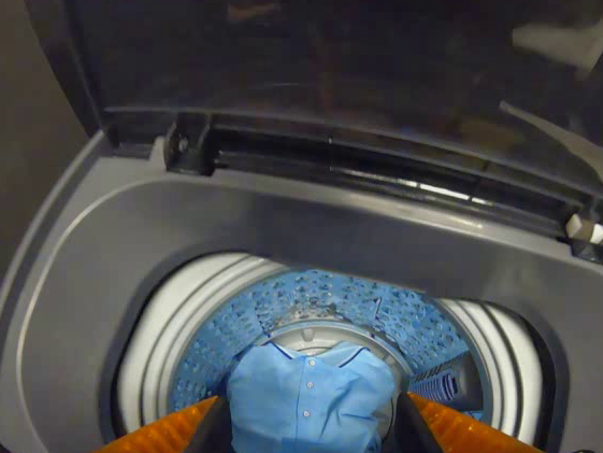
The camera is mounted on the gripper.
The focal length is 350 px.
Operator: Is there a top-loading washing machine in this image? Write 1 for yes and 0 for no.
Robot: 1
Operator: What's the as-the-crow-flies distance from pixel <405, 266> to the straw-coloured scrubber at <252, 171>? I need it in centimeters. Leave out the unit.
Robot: No straw-coloured scrubber in this image.
